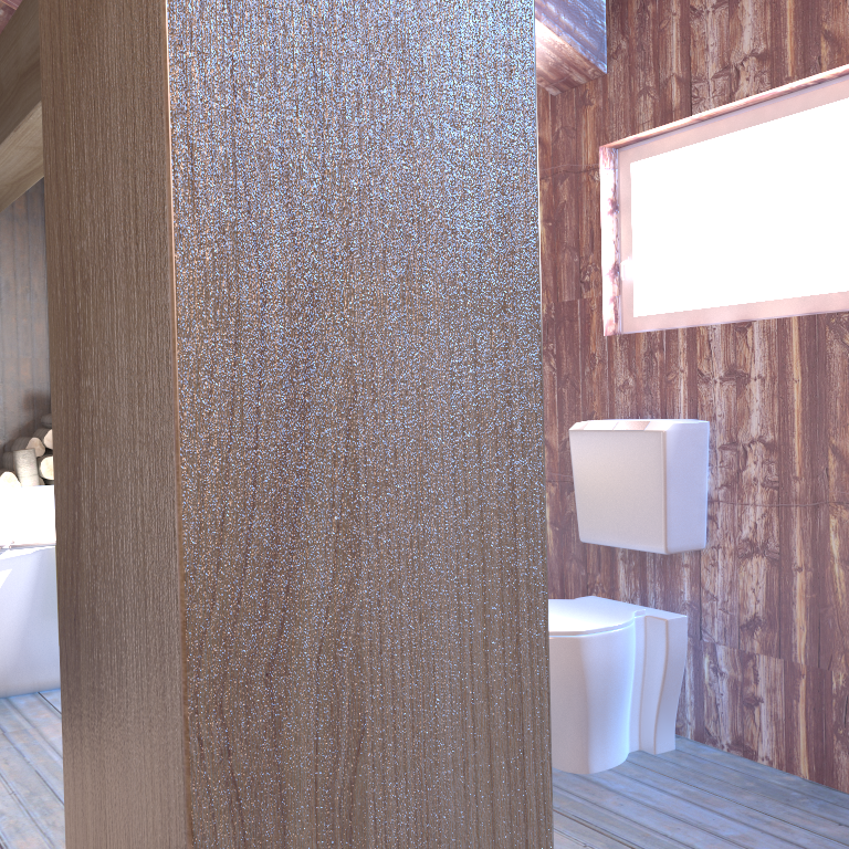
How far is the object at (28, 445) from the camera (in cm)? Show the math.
Edge pixels: (12, 442), (45, 451)
Physical span ≈ 19.4 cm
Apparent span = sqrt((45 - 12)^2 + (451 - 442)^2) = 34 px
Focal length ≈ 980 px
Distance = focal length * physical span / apparent span = 980 * 19.4 / 34 = 559.2 cm
